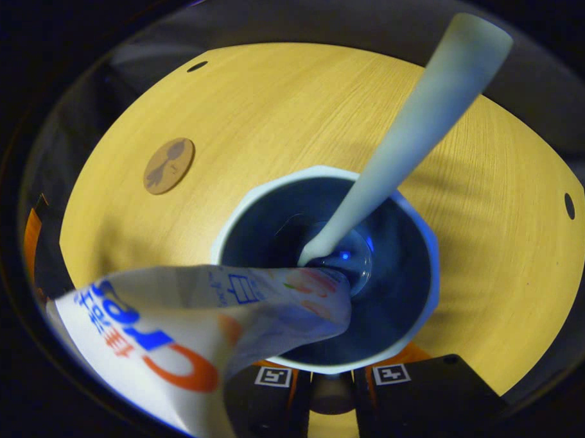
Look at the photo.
- spatial distance the point at (279, 115) to the point at (341, 111) (cm): 7.1
- spatial distance the point at (284, 99) to the point at (341, 158) (cm): 12.7
- spatial distance the point at (323, 74) to the point at (447, 189) (cm): 24.3
- lens-to-point at (284, 99) distance (cm): 21.8
- the point at (323, 74) vs the point at (447, 189) farther: point at (323, 74)
